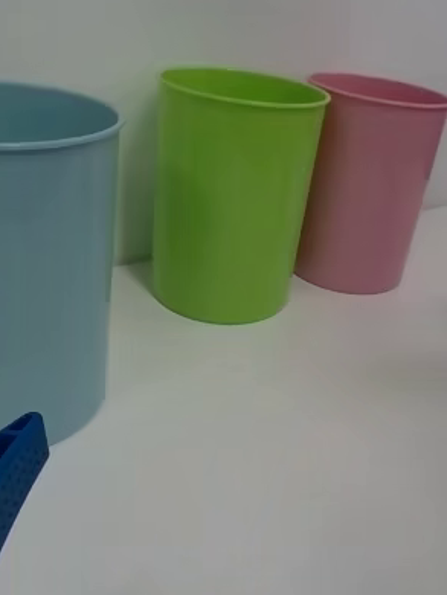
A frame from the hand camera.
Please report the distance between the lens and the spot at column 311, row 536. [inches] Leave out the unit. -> 14.4
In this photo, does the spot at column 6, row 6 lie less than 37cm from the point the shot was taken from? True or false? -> False
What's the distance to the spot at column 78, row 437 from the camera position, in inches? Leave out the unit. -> 16.6
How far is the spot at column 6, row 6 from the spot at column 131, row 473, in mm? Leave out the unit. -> 366
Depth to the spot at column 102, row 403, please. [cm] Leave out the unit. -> 45.0
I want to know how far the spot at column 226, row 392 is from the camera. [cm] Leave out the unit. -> 47.6
